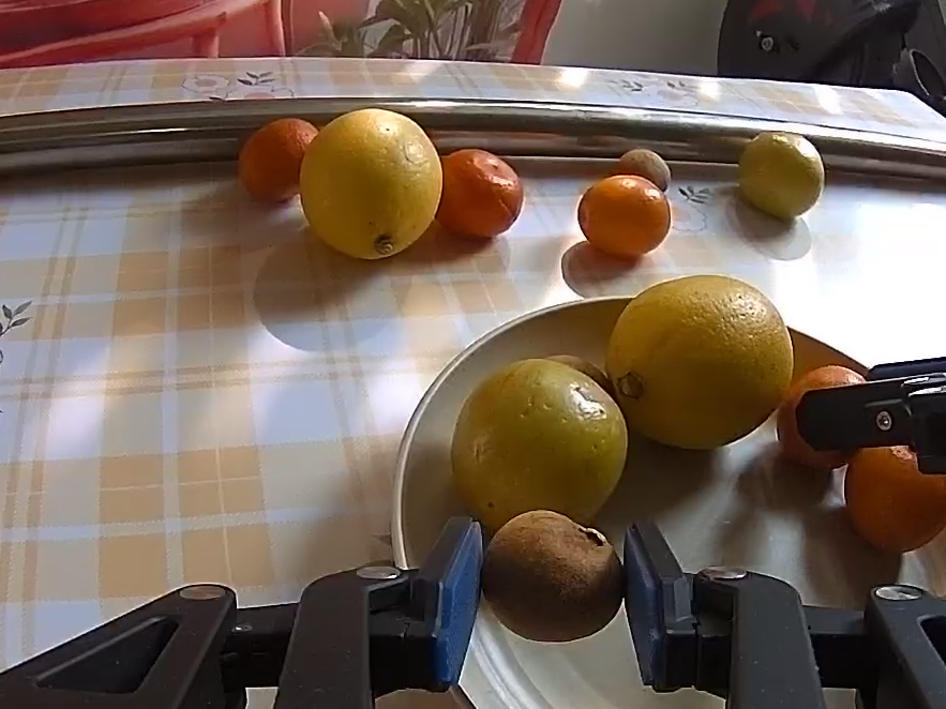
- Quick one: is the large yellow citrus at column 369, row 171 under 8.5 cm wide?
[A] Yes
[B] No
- [A]
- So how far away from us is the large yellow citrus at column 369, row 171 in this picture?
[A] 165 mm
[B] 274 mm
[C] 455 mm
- [B]
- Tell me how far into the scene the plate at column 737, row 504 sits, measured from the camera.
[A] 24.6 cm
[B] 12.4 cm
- [A]
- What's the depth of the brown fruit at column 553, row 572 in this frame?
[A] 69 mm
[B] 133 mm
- [B]
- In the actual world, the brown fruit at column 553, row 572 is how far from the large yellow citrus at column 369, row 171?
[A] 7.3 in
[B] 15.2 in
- [A]
